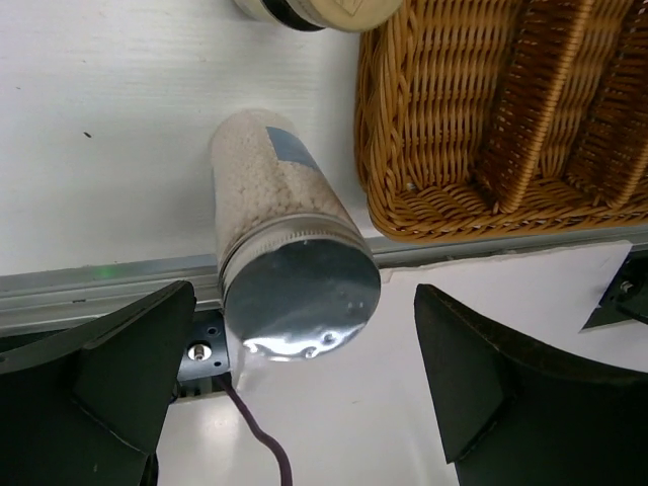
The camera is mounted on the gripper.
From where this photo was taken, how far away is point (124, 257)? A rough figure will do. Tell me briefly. The z-distance from the camera to point (124, 257) is 11 in.
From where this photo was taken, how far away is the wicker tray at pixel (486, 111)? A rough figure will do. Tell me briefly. The z-distance from the camera to the wicker tray at pixel (486, 111) is 11 in.
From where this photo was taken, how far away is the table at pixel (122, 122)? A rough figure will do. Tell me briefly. The z-distance from the camera to the table at pixel (122, 122) is 9 in.
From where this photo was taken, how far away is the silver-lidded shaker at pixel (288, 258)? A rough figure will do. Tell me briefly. The z-distance from the camera to the silver-lidded shaker at pixel (288, 258) is 5 in.
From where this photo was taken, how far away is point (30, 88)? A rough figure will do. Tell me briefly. The z-distance from the camera to point (30, 88) is 8 in.
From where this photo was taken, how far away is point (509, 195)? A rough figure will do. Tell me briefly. The z-distance from the camera to point (509, 195) is 10 in.
